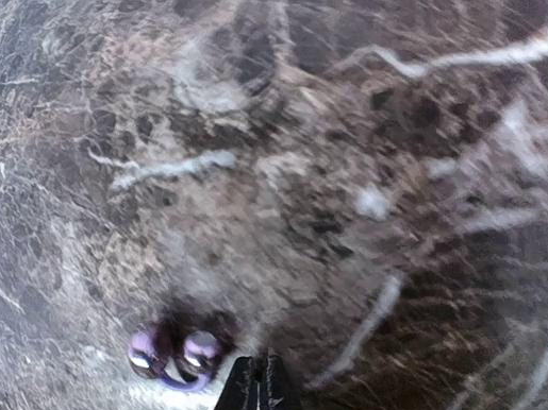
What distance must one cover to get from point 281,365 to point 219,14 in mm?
104

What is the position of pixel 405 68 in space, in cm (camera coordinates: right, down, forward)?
(3.4, -3.5, 8.5)

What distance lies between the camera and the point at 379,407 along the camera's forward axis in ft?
0.290

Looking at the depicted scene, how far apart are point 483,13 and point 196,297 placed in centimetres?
11.6

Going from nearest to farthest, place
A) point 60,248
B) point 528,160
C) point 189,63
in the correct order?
point 528,160, point 189,63, point 60,248

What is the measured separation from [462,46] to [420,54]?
0.039 feet

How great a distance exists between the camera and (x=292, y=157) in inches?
3.78

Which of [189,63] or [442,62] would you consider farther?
[189,63]

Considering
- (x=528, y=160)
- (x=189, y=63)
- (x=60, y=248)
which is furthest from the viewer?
(x=60, y=248)

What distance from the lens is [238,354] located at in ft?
0.335

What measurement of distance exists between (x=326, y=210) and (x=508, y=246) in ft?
0.158

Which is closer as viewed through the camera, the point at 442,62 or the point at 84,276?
the point at 442,62

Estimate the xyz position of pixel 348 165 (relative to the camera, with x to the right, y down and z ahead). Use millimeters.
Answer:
(19, -10, 91)

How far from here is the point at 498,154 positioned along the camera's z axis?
78 mm

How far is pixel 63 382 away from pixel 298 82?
0.157 m

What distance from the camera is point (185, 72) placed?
10.7 cm

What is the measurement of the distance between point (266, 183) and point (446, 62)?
58mm

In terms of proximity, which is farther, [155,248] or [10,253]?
[10,253]

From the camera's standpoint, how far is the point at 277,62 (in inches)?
3.81

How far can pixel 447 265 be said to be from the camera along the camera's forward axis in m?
0.083

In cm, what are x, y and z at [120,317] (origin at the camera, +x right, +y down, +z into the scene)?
(-5.4, 4.0, 11.7)

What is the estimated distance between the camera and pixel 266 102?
0.322 ft

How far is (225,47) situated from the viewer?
0.336ft
